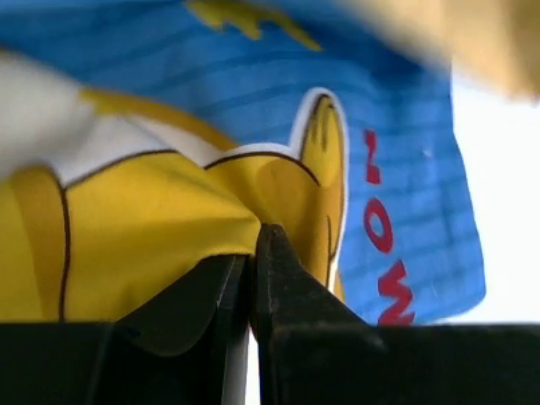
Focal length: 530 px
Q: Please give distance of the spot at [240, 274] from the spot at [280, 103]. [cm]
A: Roughly 6.6 centimetres.
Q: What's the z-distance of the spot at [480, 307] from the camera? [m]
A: Roughly 0.325 metres.
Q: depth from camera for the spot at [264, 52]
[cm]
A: Roughly 16.0 centimetres.
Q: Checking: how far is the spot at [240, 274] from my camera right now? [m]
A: Roughly 0.112 metres.
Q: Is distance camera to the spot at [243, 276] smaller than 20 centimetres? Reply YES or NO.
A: YES.
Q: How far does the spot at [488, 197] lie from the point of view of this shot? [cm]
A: Roughly 29.5 centimetres.
